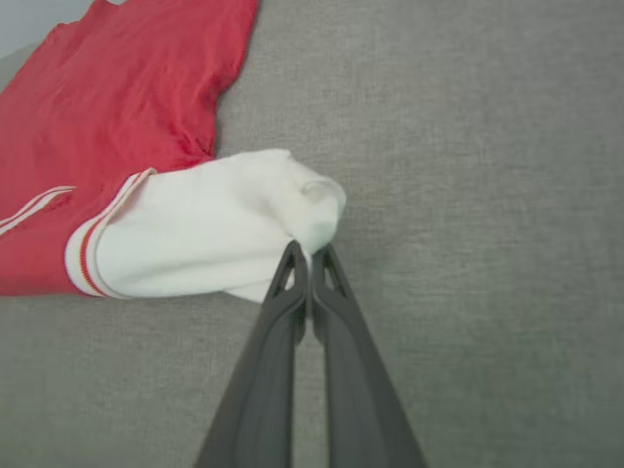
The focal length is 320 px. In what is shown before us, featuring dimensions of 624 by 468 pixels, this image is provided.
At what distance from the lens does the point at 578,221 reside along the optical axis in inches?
5.01

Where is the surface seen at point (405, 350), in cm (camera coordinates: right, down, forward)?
(3.8, 4.7, 13.0)

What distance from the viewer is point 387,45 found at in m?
0.184

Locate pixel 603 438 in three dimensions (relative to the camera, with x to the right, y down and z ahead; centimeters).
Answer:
(9.7, 6.8, 10.1)

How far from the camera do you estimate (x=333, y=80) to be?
18.5 centimetres

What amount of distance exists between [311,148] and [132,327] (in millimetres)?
138

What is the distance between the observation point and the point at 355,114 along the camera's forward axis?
0.563ft

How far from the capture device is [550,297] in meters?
0.121

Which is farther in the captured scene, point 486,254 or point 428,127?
point 428,127

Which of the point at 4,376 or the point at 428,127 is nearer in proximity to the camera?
the point at 428,127

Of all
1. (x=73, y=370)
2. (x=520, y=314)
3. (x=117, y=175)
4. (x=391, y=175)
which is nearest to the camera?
(x=520, y=314)

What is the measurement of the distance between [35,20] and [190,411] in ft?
2.671

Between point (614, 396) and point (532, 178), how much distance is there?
87 millimetres

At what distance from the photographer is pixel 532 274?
0.125 m

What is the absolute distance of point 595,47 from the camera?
0.151 metres

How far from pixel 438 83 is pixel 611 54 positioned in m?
0.083

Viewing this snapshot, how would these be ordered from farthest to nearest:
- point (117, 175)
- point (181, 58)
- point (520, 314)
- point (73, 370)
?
point (181, 58), point (117, 175), point (73, 370), point (520, 314)

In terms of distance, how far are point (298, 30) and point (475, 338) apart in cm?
21.2

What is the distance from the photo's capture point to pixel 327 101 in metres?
0.180

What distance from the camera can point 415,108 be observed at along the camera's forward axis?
6.43 inches

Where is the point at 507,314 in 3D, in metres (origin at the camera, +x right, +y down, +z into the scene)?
(0.076, 0.031, 0.123)

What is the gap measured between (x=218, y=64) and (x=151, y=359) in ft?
0.632

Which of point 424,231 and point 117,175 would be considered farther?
point 117,175
